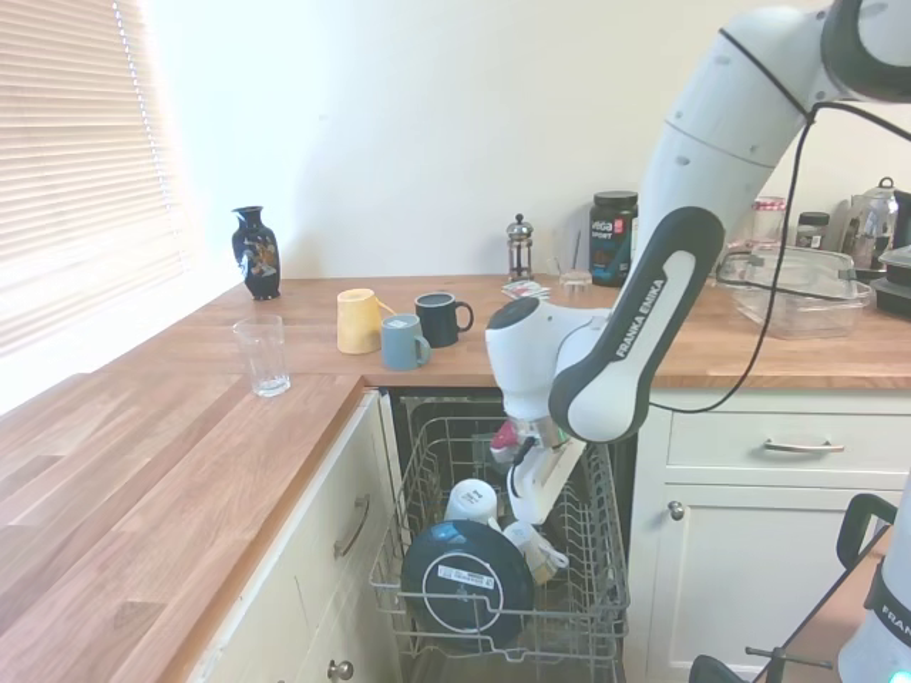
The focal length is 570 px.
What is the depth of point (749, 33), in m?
0.457
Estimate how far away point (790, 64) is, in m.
0.451
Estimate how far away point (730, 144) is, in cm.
48.1
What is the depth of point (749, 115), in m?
0.468
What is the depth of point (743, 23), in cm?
46.4
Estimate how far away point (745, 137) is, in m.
0.476
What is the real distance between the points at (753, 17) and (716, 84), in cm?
5.5
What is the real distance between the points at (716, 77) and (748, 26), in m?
0.042
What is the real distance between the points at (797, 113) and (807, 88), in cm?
1.9
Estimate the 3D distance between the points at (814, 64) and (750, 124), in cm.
6.3
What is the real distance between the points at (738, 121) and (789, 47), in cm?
6.2
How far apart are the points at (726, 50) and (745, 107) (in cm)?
5.0
